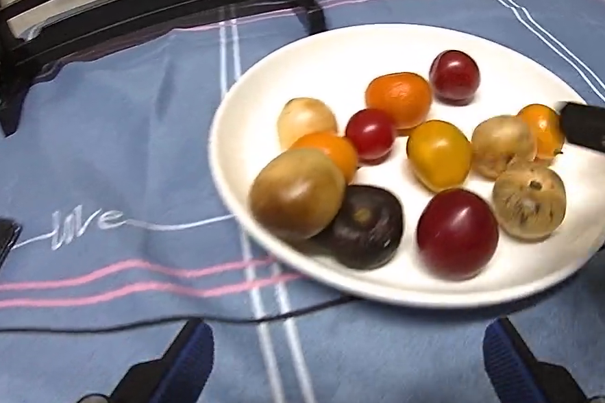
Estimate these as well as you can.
1. Can you estimate how wide the dark red fruit seen at <457, 233> actually is, in metres? Number only.
0.04
2. What's the distance between the white plate seen at <566, 246> and the dark red fruit seen at <457, 233>, in metres? Number only.
0.07
3. How far away does the dark red fruit seen at <457, 233> sit from the point where this was shot, in metres? Number only.
0.18
